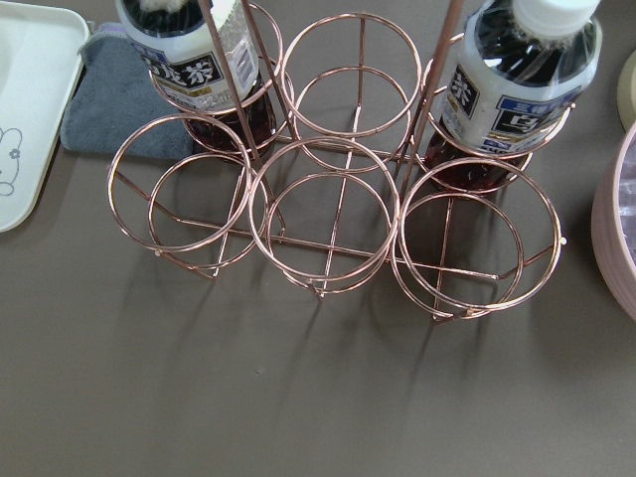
From the camera, how far is pixel column 269, row 441 (m)? Answer: 0.340m.
When you look at this photo, can you tell me which of the two, pixel column 141, row 261 or pixel column 509, row 49, is positioned farther away from the camera that took it? Answer: Pixel column 141, row 261.
depth from camera for pixel column 135, row 29
(in m) Answer: 0.221m.
What's the range from the camera to pixel column 334, row 267 (m)? Answer: 0.368m.
Range to pixel column 338, row 273 (m)? Answer: 0.367m.
From this vantage point, how far off is pixel column 247, row 459 (m)? Answer: 0.338m.
